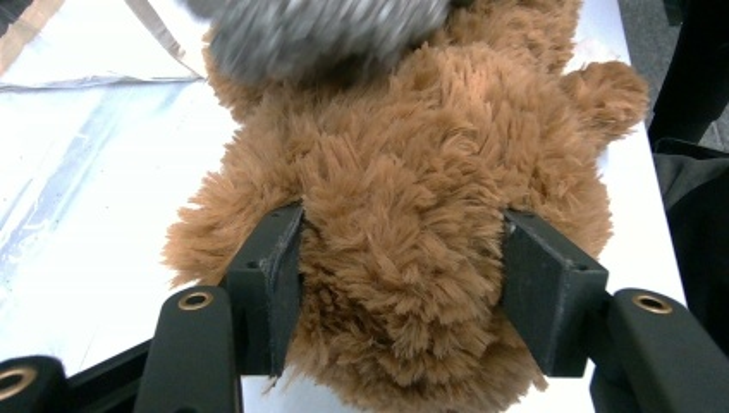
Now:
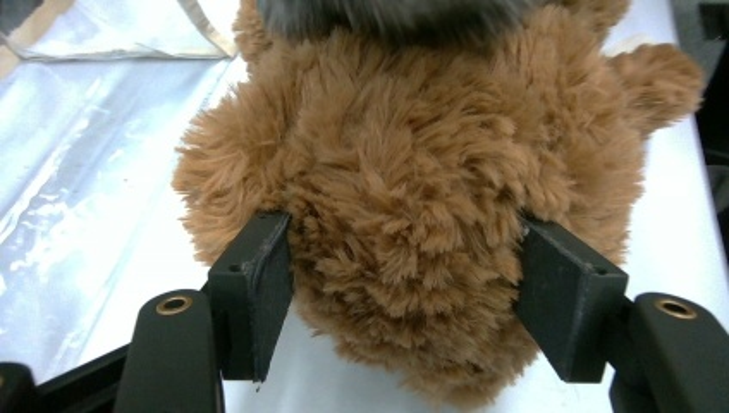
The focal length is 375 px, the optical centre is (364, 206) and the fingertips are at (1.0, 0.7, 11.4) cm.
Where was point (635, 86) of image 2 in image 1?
[589, 109]
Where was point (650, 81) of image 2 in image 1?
[602, 102]
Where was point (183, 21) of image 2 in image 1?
[154, 46]
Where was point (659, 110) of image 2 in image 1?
[612, 127]
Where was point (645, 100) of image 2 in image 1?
[598, 120]
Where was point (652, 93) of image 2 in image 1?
[604, 114]
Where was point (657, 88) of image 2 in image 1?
[608, 109]
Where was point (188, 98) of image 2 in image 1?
[165, 120]
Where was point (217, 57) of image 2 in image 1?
[190, 79]
